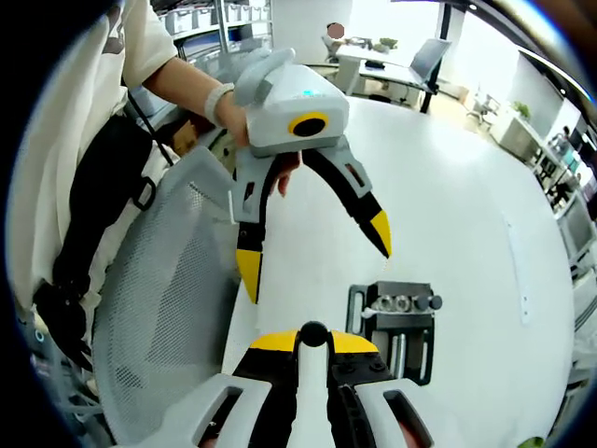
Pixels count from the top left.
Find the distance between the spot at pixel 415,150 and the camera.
43.7 cm, roughly.
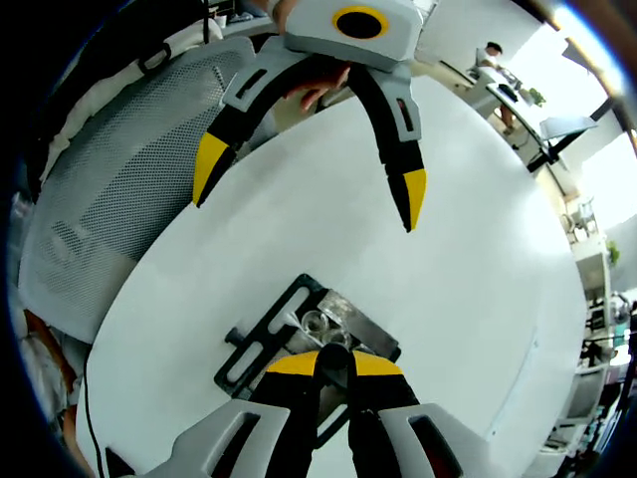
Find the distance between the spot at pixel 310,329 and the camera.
16.2 cm, roughly.
